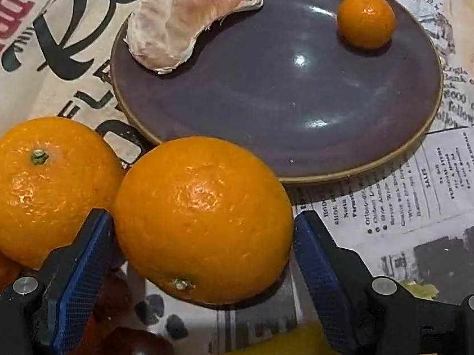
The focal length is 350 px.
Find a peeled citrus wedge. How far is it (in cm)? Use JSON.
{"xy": [168, 19], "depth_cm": 19.5}
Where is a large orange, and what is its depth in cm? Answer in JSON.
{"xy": [202, 215], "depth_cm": 9.7}
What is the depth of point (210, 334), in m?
0.117
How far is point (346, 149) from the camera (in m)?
0.147
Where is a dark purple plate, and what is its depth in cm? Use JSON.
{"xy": [271, 81], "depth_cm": 18.9}
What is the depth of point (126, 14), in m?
0.247
